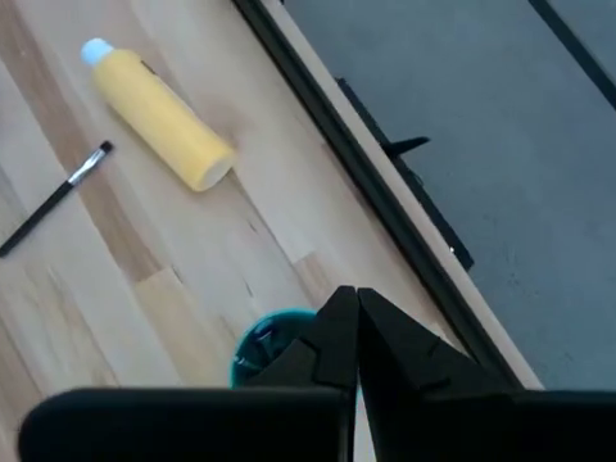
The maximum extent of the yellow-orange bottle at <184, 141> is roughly 16.8 cm.
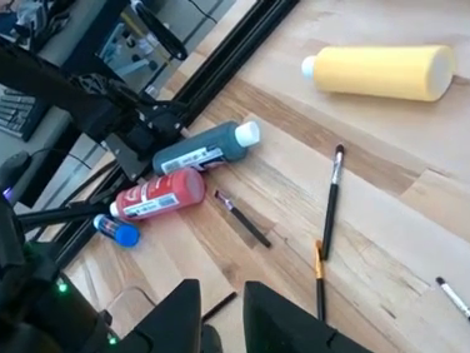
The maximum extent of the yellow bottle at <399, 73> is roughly 16.0 cm.
